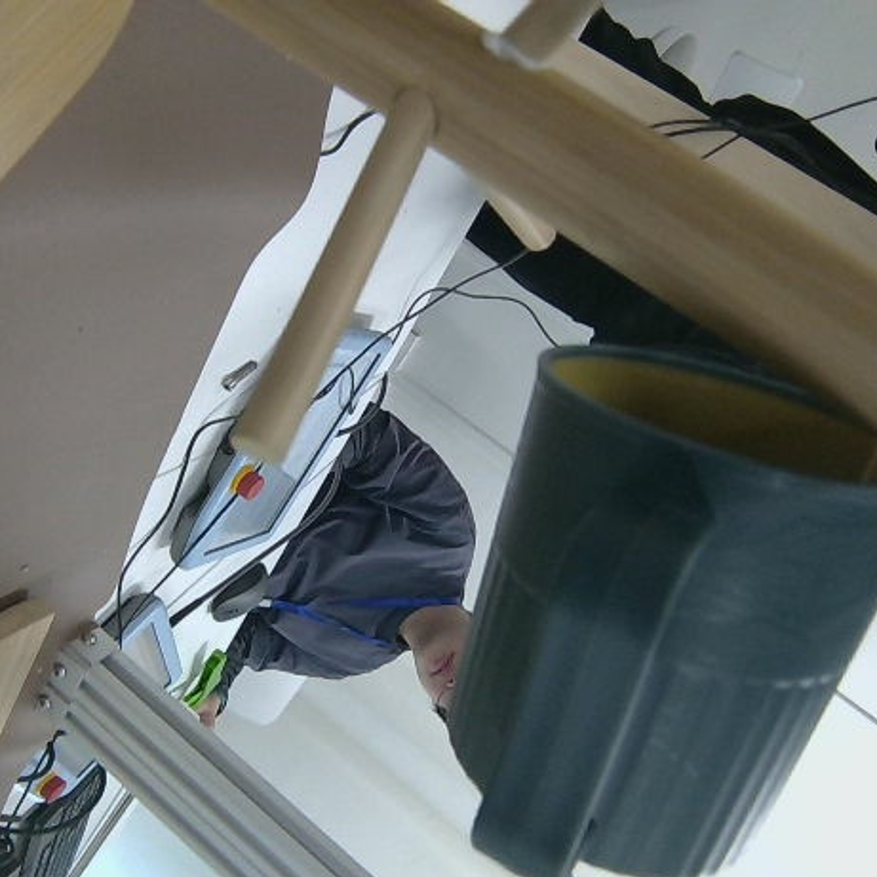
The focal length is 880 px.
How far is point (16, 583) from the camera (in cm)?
45.3
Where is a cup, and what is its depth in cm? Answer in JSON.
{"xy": [702, 537], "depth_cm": 15.1}
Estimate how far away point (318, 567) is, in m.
1.577
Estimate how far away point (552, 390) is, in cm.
17.2
